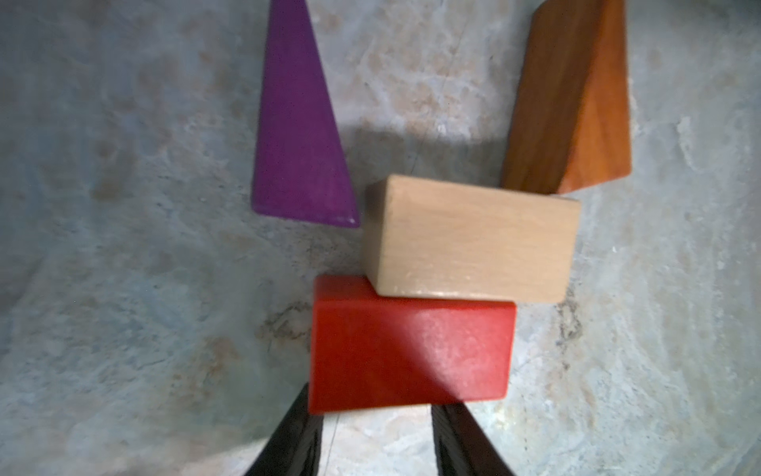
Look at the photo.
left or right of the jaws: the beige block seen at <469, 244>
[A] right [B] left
A
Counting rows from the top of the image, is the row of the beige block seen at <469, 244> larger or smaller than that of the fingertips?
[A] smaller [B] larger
A
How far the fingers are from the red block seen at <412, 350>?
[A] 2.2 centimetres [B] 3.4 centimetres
B
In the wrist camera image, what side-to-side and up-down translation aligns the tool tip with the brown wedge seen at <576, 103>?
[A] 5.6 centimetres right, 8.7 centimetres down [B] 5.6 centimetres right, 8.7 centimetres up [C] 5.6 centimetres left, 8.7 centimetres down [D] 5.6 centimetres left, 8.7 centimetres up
B
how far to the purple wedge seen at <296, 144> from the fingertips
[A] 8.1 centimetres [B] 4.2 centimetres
A
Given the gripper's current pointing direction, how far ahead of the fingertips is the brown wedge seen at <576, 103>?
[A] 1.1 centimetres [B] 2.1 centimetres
B
